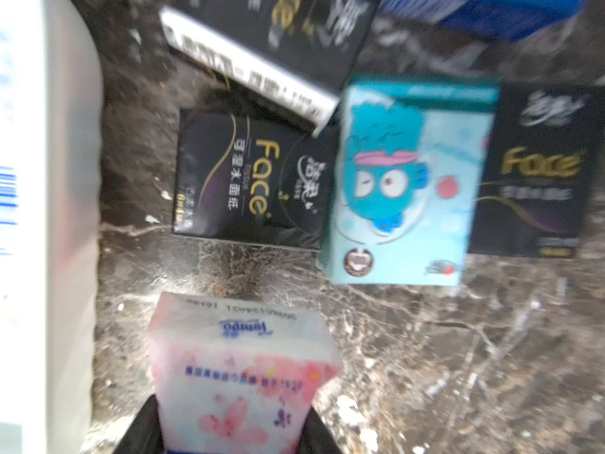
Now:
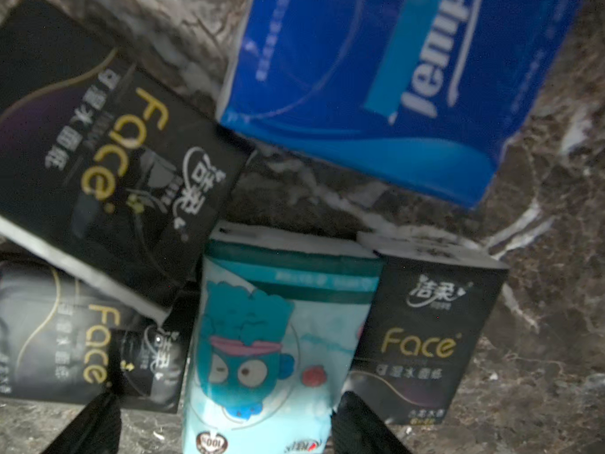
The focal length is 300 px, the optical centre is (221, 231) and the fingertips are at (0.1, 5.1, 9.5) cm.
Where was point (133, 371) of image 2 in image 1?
[288, 201]
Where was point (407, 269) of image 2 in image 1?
[520, 92]
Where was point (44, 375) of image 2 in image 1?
[219, 207]
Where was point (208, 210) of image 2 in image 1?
[355, 38]
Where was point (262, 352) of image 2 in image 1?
[402, 161]
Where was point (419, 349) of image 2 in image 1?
[541, 168]
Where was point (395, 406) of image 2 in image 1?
[524, 231]
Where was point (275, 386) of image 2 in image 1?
[414, 197]
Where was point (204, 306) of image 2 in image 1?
[349, 130]
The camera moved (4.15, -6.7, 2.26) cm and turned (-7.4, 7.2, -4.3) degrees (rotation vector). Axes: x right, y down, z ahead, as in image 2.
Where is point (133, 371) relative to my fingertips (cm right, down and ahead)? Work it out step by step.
Same point in image 1: (288, 201)
Lens distortion: small
Without the rotation = (288, 201) rotated by (7.4, -7.2, 4.3) degrees = (254, 166)
Shift in y = 166 − 371 = -205 px
Pixels from centre = 166 − 231 = -65 px
Depth = (focal length × move down − pixels from centre × move ahead) ÷ shift = (300 × (-6.7) − (-65) × 2.26) ÷ (-205) = (-2010 − (-146.9)) ÷ (-205) = -1863.1 ÷ (-205) = 9.1 cm
Right of the camera ≈ -2.7 cm
Down from the camera ≈ 4.0 cm
From the fingertips = (right, down, depth) − fingertips = (-2.7, 4.0, 9.1) − (0.1, 5.1, 9.5) = (-2.8, -1.1, -0.4) cm
If I closed now, would that point be between the fingertips? maybe
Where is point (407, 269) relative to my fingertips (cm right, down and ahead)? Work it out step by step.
Same point in image 1: (520, 92)
Lens distortion: small
Without the rotation = (520, 92) rotated by (7.4, -7.2, 4.3) degrees = (478, 82)
Shift in y = 82 − 269 = -187 px
Pixels from centre = 82 − 231 = -149 px
Depth = (focal length × move down − pixels from centre × move ahead) ÷ shift = (300 × (-6.7) − (-149) × 2.26) ÷ (-187) = (-2010 − (-336.74)) ÷ (-187) = -1673.26 ÷ (-187) = 8.9 cm
Right of the camera = (x − centre x) × depth ÷ focal length = (407 − 221) × 8.9 ÷ 300 = 5.5 cm
Down from the camera = (y − centre y) × depth ÷ focal length = (269 − 231) × 8.9 ÷ 300 = 1.1 cm
From the fingertips = (right, down, depth) − fingertips = (5.5, 1.1, 8.9) − (0.1, 5.1, 9.5) = (5.4, -4.0, -0.6) cm
If I closed now, would that point be between the fingertips? no
